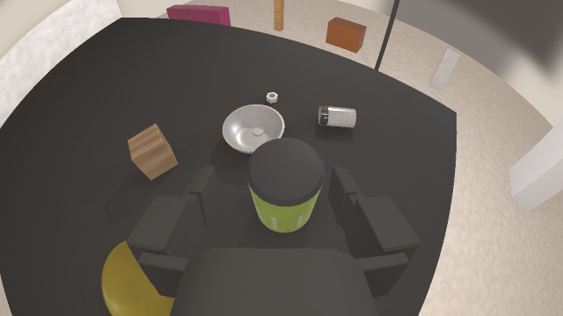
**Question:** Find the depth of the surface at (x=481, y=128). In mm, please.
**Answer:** The surface at (x=481, y=128) sits about 1672 mm away.

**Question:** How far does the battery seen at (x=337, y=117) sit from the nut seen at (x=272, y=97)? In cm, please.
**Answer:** That's roughly 12.8 cm.

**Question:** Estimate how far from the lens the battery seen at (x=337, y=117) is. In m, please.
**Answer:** Approximately 0.344 m.

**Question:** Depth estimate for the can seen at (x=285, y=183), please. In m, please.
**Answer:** Looks like 0.189 m.

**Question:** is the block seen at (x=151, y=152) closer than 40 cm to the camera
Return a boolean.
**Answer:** True

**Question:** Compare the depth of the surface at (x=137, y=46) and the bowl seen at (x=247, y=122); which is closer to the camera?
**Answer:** The bowl seen at (x=247, y=122) is the nearer one.

